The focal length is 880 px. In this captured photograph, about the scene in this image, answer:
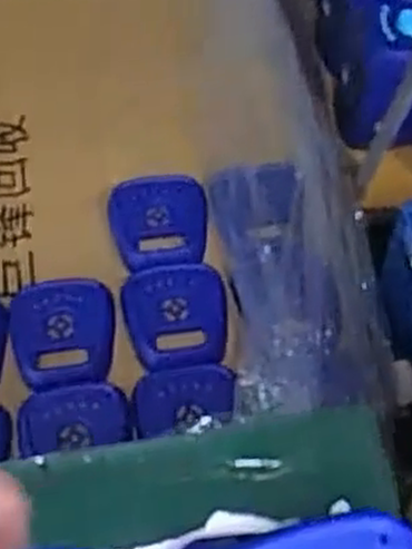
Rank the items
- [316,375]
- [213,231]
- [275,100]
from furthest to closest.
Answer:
1. [275,100]
2. [213,231]
3. [316,375]

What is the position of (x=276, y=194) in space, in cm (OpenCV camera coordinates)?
(12.3, -14.0, 154.3)

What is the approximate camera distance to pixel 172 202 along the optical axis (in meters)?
1.546

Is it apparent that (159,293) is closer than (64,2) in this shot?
Yes

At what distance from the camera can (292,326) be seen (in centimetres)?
140.9

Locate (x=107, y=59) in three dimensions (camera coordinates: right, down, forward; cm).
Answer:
(-22.1, -48.2, 195.1)

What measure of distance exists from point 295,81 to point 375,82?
22.7 cm

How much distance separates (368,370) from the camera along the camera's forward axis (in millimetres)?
1395

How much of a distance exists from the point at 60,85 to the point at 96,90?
0.085 m

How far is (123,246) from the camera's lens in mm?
1477

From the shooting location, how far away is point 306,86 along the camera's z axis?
1836 millimetres

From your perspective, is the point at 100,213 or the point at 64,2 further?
the point at 64,2

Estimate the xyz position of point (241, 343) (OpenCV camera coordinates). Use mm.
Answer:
(55, 108, 1403)

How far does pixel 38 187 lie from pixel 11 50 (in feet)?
1.568

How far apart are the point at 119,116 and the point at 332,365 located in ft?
2.613

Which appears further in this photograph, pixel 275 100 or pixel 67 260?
pixel 275 100

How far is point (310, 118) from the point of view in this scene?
1.803 meters

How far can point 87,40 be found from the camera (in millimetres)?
1960

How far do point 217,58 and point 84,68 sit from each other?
30.0cm

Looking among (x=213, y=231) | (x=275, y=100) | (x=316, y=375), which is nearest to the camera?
(x=316, y=375)

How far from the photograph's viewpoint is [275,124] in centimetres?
186.1

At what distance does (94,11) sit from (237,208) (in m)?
0.727

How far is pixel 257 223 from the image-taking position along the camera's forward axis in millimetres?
1524
